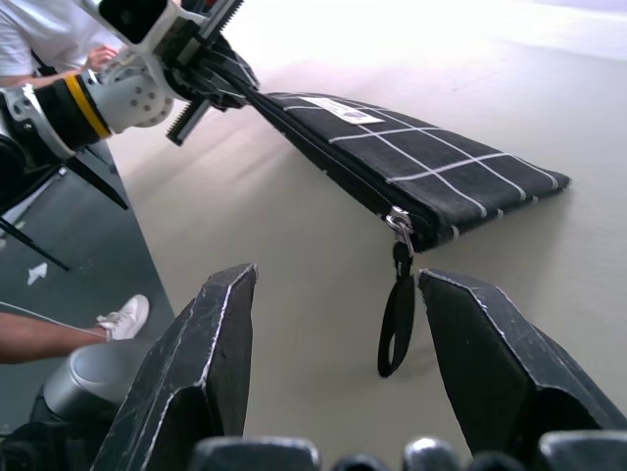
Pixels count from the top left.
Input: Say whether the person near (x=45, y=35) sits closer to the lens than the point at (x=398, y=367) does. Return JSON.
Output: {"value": false}
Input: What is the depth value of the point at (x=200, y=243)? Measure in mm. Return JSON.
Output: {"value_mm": 281}
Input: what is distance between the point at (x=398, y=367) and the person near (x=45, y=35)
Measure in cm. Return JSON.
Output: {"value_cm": 119.3}
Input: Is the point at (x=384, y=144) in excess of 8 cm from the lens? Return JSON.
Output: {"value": true}
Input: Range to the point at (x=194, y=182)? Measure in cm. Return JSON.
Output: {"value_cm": 33.3}
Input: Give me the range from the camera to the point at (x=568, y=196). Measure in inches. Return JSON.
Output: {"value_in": 7.5}
